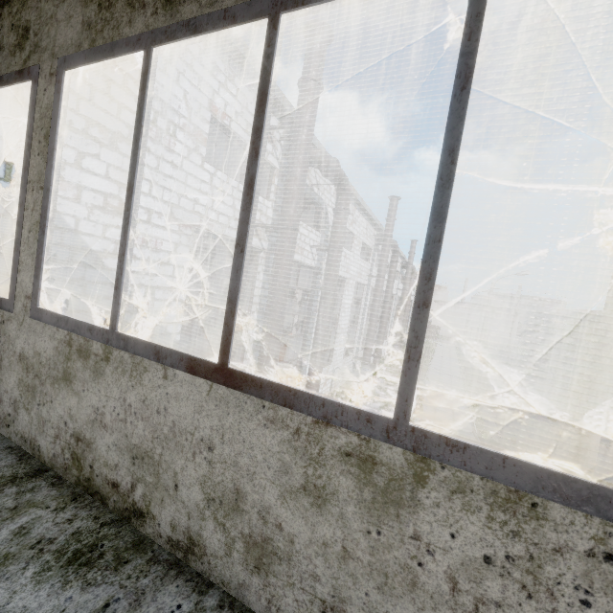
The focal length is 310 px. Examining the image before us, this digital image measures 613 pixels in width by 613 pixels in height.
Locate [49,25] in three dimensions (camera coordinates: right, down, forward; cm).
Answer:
(-154, -168, 183)

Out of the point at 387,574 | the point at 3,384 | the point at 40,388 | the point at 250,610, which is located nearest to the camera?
the point at 387,574

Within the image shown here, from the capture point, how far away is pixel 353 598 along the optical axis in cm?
101

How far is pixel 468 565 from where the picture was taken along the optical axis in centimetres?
87

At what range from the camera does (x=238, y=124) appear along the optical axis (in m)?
7.69

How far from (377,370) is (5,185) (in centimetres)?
2570

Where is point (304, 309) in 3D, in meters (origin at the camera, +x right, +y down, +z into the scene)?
(-0.11, 0.16, 14.66)

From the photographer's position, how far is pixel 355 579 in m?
1.01

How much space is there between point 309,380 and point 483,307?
65.8 metres

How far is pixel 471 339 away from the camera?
6700 cm

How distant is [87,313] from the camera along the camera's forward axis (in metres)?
5.23

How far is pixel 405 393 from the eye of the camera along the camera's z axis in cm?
95

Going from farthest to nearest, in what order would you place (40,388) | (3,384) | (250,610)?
(3,384) → (40,388) → (250,610)

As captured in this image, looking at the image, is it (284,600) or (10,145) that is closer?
(284,600)

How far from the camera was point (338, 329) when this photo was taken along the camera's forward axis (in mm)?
18016

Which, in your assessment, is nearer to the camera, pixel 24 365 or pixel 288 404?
pixel 288 404

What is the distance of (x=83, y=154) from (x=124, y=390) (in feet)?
16.4

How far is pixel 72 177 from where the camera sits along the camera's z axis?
15.4ft

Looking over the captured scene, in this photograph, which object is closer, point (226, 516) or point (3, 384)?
point (226, 516)

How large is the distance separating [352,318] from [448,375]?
42.4ft

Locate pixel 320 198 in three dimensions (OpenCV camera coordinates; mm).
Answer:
(574, -4455, 12672)

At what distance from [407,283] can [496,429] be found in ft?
61.2

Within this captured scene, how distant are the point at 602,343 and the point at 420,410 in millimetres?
12118
